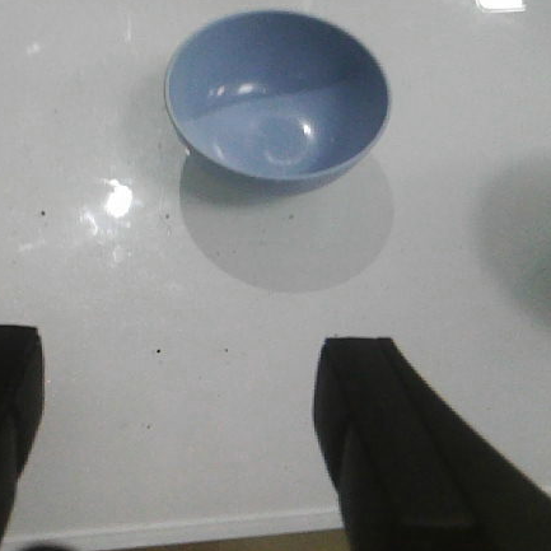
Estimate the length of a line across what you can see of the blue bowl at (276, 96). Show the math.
Real size: about 13.2 cm
Edges: (168, 69), (384, 123)
Size in the image = sqrt((384 - 168)^2 + (123 - 69)^2) = 223 px
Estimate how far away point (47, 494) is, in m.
0.32
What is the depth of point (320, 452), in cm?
32.5
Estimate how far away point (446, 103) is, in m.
0.43
